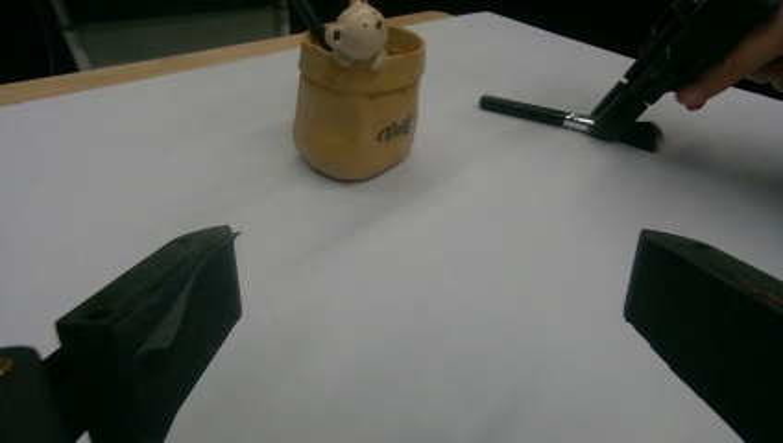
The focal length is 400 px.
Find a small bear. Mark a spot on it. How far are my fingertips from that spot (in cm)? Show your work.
Where the fingertips would meet: at (426, 249), depth ~ 11.4 cm
Small bear: at (357, 35), depth ~ 19.4 cm
Forward = object depth - fingertip depth = 19.4 - 11.4 = 8.0 cm
Right of the fingertips ~ -2.7 cm
Down from the fingertips ~ -9.8 cm
Distance = sqrt(forward**2 + right**2 + down**2) = sqrt(8.0**2 + (-2.7)**2 + (-9.8)**2) = 12.9 cm
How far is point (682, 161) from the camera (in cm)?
32.2
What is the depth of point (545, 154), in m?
0.311
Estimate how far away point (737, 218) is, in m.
0.270
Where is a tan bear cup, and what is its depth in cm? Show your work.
Position in the image: (357, 98)
Opposite edges: (298, 96), (415, 108)
Span in the image = sqrt((415 - 298)**2 + (108 - 96)**2) = 118 px
Physical span ~ 7.2 cm
Depth = focal length * physical span / span in the image = 400 * 7.2 / 118 = 24.4 cm
